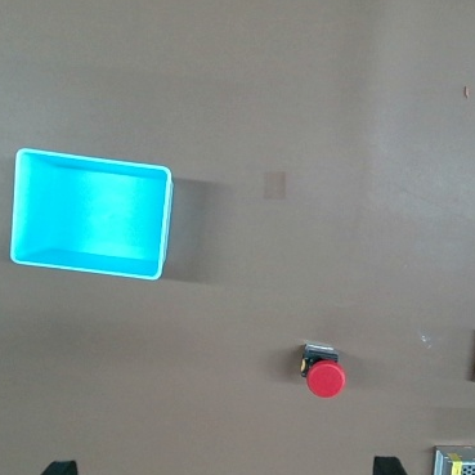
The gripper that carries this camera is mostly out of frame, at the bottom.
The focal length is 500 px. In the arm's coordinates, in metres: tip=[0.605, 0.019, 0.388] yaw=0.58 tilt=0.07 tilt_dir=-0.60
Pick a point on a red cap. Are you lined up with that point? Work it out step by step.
Red cap: pixel (326, 376)
Spot straight below the gripper: (241, 282)
Offset right in the image ≈ 0.083 m
Offset up in the image ≈ -0.084 m
Image right, in the arm's axes = (cos(yaw), sin(yaw)) = (cos(0.58), sin(0.58)) = (0.836, 0.548)
Image up, in the arm's axes = (-sin(yaw), cos(yaw)) = (-0.548, 0.836)
Move = offset right * image right + offset up * image up = 0.083 * (0.836, 0.548) + (-0.084) * (-0.548, 0.836) = (0.115, -0.025) m
Goal = tip + move = (0.605, 0.019) + (0.115, -0.025) = (0.720, -0.006) m
Distance to move = sqrt(0.115^2 + (-0.025)^2) = 0.118 m
Lined up (within 0.02 m)? 0.118 >= 0.02, so no
